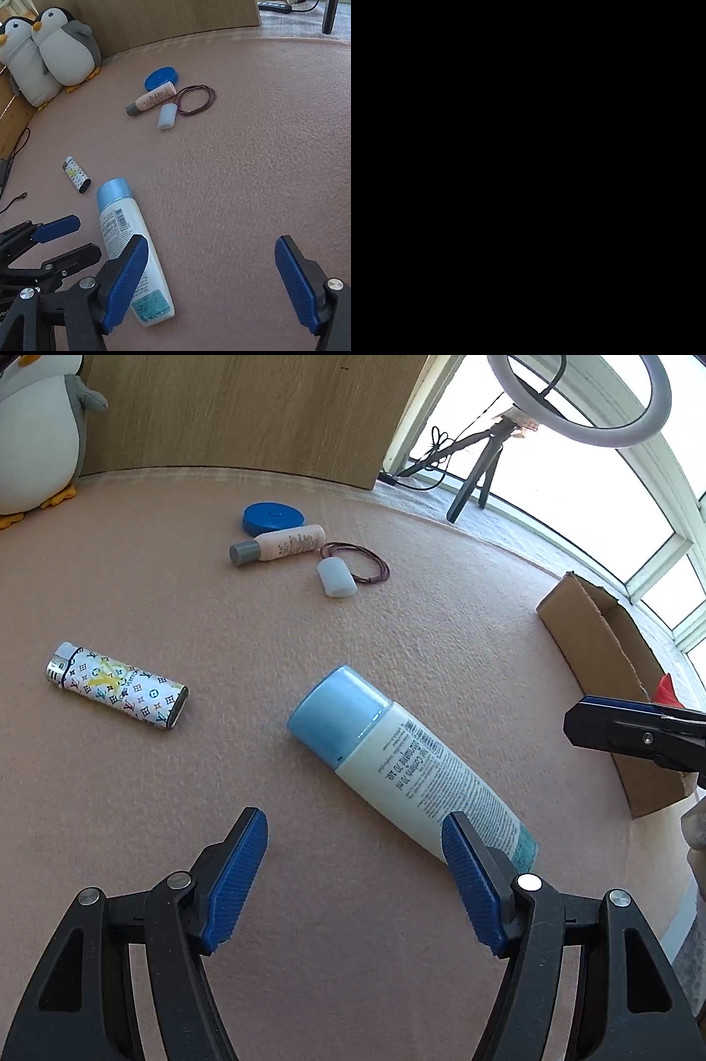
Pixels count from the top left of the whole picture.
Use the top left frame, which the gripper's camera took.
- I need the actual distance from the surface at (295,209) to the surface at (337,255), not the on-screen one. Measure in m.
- About 0.05 metres.
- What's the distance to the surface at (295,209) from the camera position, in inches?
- About 6 inches.
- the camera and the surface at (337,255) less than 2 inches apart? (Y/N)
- N.
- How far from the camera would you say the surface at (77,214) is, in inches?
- About 11 inches.
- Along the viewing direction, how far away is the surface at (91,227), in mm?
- About 251 millimetres.
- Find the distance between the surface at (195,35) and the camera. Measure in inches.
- About 14 inches.
